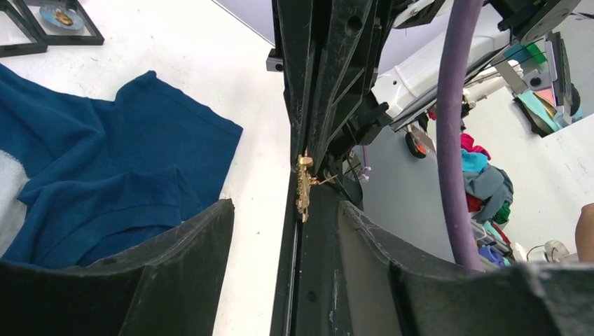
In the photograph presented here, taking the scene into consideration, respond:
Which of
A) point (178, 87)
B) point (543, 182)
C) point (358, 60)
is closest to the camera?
point (358, 60)

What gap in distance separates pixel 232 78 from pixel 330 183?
25.4 centimetres

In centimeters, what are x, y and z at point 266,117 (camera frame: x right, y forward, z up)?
(-5.1, 53.8, 9.6)

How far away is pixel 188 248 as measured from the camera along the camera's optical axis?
0.288 ft

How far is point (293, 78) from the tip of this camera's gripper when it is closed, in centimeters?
6.9

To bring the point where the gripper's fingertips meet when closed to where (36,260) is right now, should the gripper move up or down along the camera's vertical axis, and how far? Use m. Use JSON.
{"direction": "down", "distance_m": 0.052}

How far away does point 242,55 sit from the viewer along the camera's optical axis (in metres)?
0.587

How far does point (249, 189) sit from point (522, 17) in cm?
42.2

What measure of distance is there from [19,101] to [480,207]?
1.189 meters

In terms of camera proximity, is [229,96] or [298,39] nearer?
[298,39]

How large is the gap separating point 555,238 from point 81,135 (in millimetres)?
2507

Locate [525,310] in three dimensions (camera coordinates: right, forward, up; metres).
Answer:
(0.025, 0.032, -0.015)

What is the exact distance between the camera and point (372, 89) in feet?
1.651

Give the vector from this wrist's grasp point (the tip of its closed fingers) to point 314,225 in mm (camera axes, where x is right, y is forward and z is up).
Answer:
(36, 326, -67)

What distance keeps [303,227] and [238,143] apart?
0.525 feet

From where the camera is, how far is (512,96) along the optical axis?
2.371 m

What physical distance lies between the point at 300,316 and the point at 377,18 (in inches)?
13.33

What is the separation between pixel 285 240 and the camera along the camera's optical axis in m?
0.424

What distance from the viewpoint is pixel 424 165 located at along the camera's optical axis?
881 millimetres

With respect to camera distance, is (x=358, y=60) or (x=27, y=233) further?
(x=27, y=233)

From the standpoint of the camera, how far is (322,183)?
53.7cm

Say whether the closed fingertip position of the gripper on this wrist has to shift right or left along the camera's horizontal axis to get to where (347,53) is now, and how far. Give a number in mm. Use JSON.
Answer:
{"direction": "right", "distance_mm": 32}

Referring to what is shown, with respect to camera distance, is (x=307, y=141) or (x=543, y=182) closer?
(x=307, y=141)

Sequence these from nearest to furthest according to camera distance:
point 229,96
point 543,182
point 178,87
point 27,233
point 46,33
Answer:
point 27,233 → point 46,33 → point 178,87 → point 229,96 → point 543,182

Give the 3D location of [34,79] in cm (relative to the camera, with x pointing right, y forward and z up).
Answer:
(-28.0, 32.2, 9.9)

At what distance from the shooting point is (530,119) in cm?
225.0

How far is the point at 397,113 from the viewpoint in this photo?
1.628 ft
